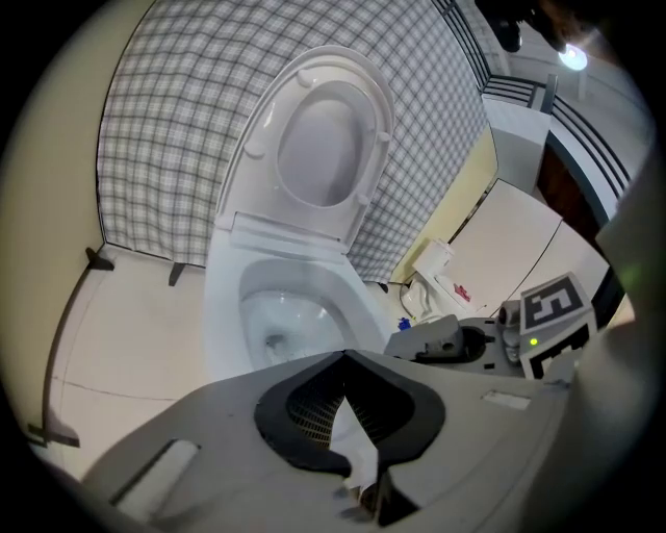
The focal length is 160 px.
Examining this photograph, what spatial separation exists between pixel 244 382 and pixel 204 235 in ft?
2.368

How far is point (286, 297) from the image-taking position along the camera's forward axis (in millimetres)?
426

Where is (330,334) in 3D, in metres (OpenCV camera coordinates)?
(-0.014, 0.192, 0.435)

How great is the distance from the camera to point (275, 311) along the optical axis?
410 mm

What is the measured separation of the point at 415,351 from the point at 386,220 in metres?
0.878

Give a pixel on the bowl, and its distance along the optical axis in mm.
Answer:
(280, 312), 419 mm

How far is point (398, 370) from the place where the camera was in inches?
2.72

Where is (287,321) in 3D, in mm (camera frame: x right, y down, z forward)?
(-138, 154, 435)

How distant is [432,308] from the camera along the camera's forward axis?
1206 mm

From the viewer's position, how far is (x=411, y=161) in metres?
0.693

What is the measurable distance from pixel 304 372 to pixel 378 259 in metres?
1.122

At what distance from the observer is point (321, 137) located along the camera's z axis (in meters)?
0.330

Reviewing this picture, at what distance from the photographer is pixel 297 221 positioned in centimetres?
38.0

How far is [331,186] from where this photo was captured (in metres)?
0.417

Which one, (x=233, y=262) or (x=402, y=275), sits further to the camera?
(x=402, y=275)

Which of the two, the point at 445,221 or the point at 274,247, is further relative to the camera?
the point at 445,221

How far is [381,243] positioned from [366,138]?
0.733 meters

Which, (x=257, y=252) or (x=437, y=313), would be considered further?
(x=437, y=313)
